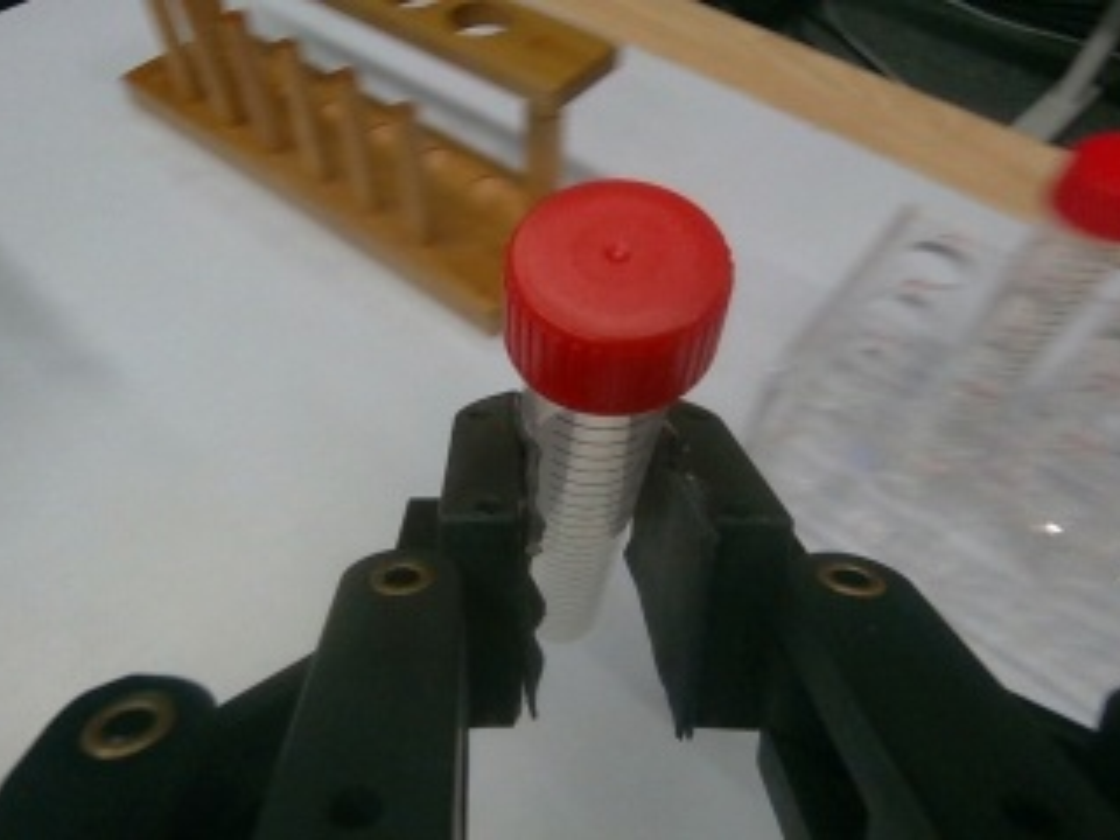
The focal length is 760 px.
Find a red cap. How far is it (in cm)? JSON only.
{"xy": [617, 271], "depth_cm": 6.0}
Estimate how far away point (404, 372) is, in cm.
27.6
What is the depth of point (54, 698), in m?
0.209
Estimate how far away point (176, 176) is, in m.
0.344
